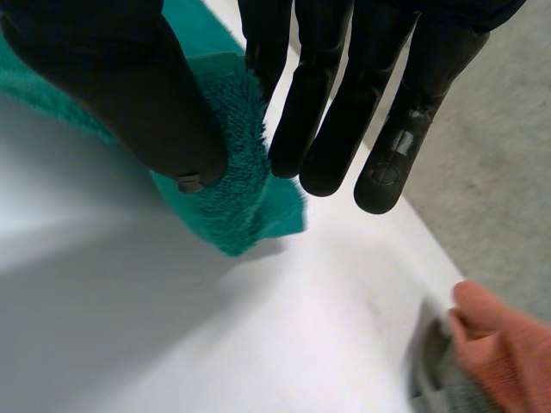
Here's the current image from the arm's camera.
> Tell me which of the orange cloth seen at (504, 345) and pixel (14, 354) is more distant from the lens.
The orange cloth seen at (504, 345) is the more distant one.
> Relative to the camera, is pixel (331, 333) farther off than pixel (116, 256)?
Yes.
> what depth is pixel (34, 293) at
[inches]
Depth: 5.8 inches.
> Judging from the image, how far is pixel (232, 386) from the orange cloth seen at (504, 345)? [inches]
I get 7.8 inches.
> Next: pixel (232, 386) or pixel (263, 269), which is closer to the camera?
Pixel (232, 386) is closest.
> How far away does pixel (335, 393) sit from the point where this was shot? [inches]
About 9.3 inches from the camera.
